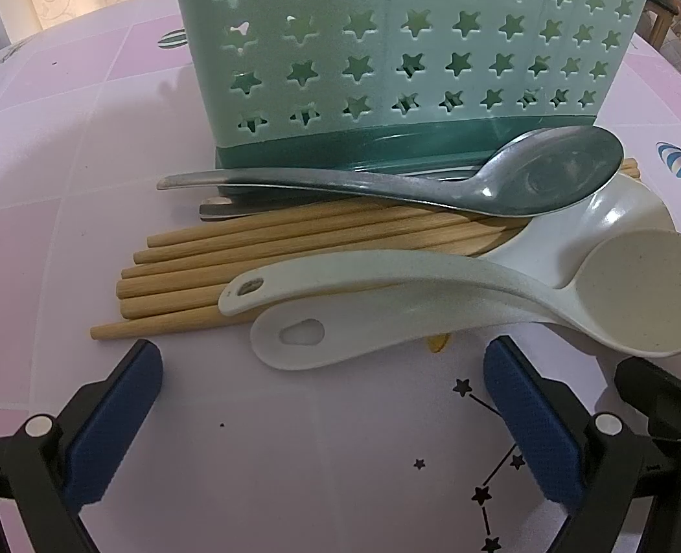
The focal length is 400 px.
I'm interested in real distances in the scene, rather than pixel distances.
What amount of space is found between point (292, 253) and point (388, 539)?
86 millimetres

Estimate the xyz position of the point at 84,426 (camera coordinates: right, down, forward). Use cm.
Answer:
(-5.2, 3.3, 6.6)

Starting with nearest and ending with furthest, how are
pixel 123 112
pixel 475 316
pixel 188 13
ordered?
pixel 188 13, pixel 475 316, pixel 123 112

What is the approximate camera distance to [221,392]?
0.332 feet

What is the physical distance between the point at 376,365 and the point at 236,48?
0.09 meters

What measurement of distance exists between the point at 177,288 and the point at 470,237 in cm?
9.3

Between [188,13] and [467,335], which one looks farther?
[467,335]

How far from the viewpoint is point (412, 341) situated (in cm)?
11.0

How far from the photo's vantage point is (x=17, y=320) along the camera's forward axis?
10.5 cm

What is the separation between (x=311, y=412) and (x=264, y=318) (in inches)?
1.13

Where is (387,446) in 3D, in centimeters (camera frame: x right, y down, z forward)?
(1.2, 4.4, 9.5)

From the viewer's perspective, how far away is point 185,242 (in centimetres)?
12.3

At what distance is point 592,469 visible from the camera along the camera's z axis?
0.195 feet

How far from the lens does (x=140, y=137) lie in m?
0.15

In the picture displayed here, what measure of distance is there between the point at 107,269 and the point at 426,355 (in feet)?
0.34

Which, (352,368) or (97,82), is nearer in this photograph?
(352,368)

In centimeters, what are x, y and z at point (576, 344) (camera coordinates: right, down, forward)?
(7.5, 2.3, 11.1)

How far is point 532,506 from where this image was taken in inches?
3.41

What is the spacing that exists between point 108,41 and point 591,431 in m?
0.31

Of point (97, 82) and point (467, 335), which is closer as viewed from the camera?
point (467, 335)

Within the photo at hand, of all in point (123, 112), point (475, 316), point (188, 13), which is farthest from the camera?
point (123, 112)

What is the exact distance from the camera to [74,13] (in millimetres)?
800

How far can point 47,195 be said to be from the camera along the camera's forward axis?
13.2 centimetres
